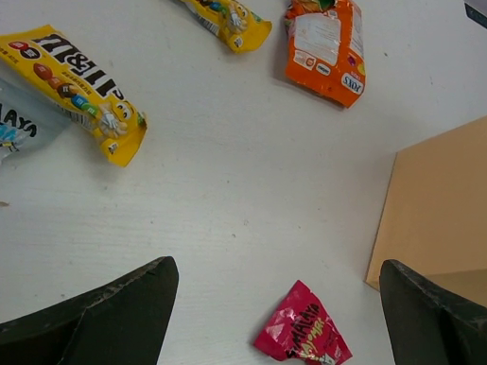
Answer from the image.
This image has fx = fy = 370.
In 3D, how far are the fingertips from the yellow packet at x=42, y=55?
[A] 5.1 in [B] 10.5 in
B
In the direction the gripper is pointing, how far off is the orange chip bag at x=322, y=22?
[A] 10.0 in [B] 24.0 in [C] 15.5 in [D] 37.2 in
C
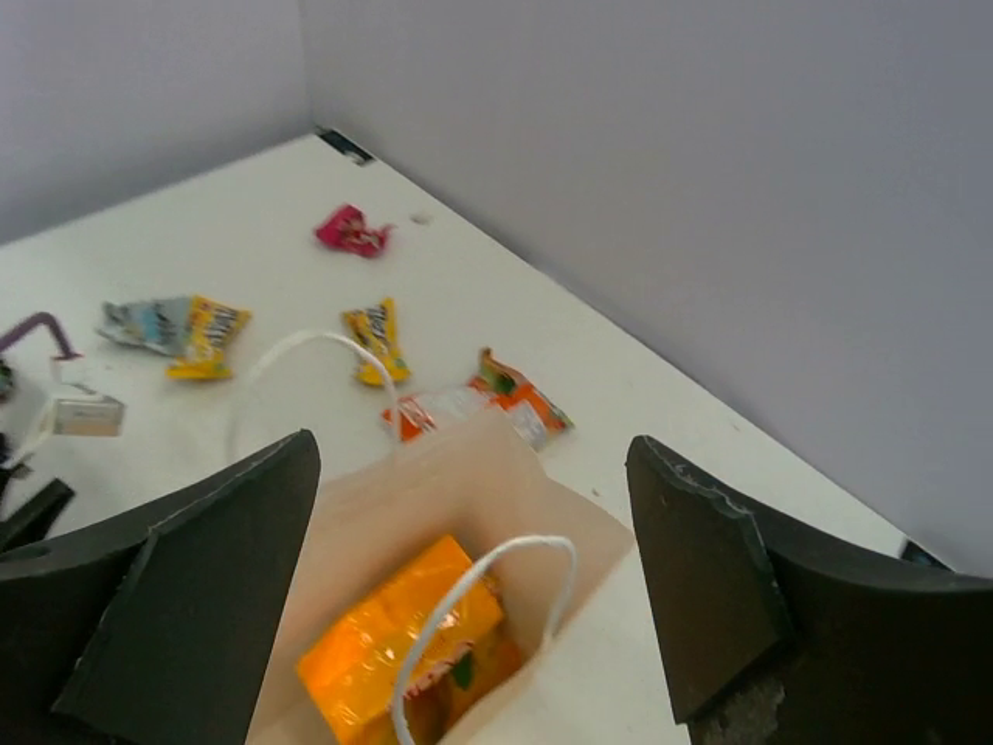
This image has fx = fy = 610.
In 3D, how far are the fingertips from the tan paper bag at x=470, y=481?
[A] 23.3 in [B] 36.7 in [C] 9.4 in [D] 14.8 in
C
